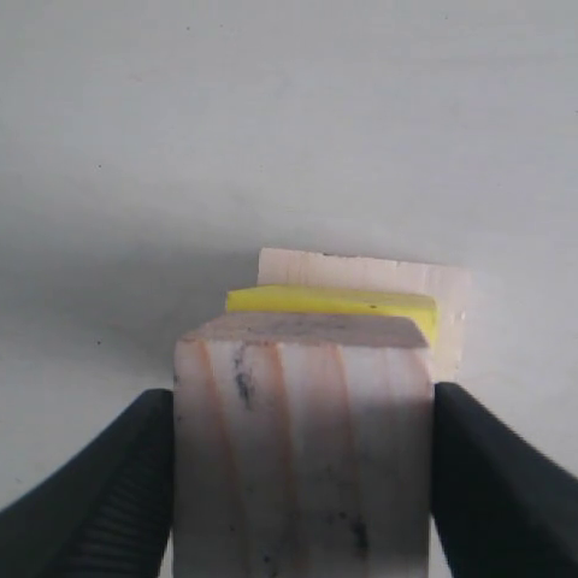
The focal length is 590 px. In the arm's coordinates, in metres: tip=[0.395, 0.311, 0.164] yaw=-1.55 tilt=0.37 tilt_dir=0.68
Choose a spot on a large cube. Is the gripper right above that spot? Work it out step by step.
Large cube: pixel (453, 314)
Where the gripper would land: (300, 432)
Error right in the picture ~ 0.035 m
Error up in the picture ~ 0.011 m
Picture right, in the arm's axes = (cos(yaw), sin(yaw)) = (cos(-1.55), sin(-1.55)) = (0.021, -1.000)
Picture up, in the arm's axes = (-sin(yaw), cos(yaw)) = (1.000, 0.021)
Move = error right * picture right + error up * picture up = 0.035 * (0.021, -1.000) + 0.011 * (1.000, 0.021) = (0.012, -0.035) m
Goal = tip + move = (0.395, 0.311) + (0.012, -0.035) = (0.407, 0.276) m
Distance to move = sqrt(0.012**2 + (-0.035)**2) = 0.037 m
Lined up (within 0.02 m)? 0.037 >= 0.02, so no
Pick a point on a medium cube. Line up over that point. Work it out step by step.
Medium cube: pixel (305, 446)
Where the gripper would land: (300, 432)
Error right in the picture ~ 0.003 m
Error up in the picture ~ 0.001 m
Picture right, in the arm's axes = (cos(yaw), sin(yaw)) = (cos(-1.55), sin(-1.55)) = (0.021, -1.000)
Picture up, in the arm's axes = (-sin(yaw), cos(yaw)) = (1.000, 0.021)
Move = error right * picture right + error up * picture up = 0.003 * (0.021, -1.000) + 0.001 * (1.000, 0.021) = (0.001, -0.003) m
Goal = tip + move = (0.395, 0.311) + (0.001, -0.003) = (0.396, 0.308) m
Distance to move = sqrt(0.001**2 + (-0.003)**2) = 0.003 m
Lined up before the move (within 0.02 m)? 0.003 < 0.02, so yes
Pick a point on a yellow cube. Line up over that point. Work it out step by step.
Yellow cube: pixel (331, 302)
Where the gripper would land: (300, 432)
Error right in the picture ~ -0.002 m
Error up in the picture ~ 0.020 m
Picture right, in the arm's axes = (cos(yaw), sin(yaw)) = (cos(-1.55), sin(-1.55)) = (0.021, -1.000)
Picture up, in the arm's axes = (-sin(yaw), cos(yaw)) = (1.000, 0.021)
Move = error right * picture right + error up * picture up = -0.002 * (0.021, -1.000) + 0.020 * (1.000, 0.021) = (0.020, 0.002) m
Goal = tip + move = (0.395, 0.311) + (0.020, 0.002) = (0.415, 0.313) m
Distance to move = sqrt(0.020**2 + 0.002**2) = 0.02010 m
Lined up before the move (within 0.02 m)? 0.02010 >= 0.02, so no
